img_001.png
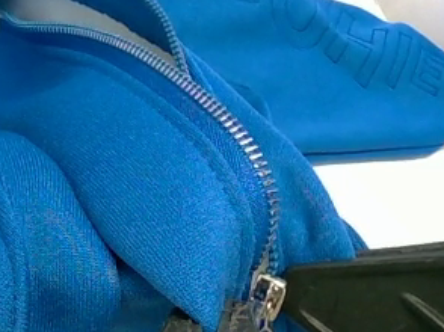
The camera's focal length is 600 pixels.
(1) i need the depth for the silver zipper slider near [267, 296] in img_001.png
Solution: 15.5 centimeters.
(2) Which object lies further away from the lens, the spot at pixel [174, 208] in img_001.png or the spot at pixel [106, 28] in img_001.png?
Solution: the spot at pixel [106, 28] in img_001.png
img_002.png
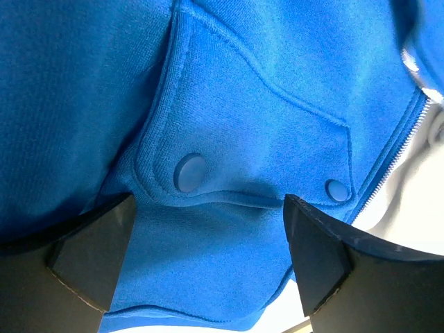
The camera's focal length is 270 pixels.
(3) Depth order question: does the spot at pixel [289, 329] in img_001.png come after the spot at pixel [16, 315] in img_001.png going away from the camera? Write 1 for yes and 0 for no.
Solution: 1
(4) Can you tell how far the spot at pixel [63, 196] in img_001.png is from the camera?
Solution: It's roughly 14.2 centimeters from the lens.
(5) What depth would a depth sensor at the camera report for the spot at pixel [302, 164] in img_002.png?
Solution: Maybe 16.8 centimeters.
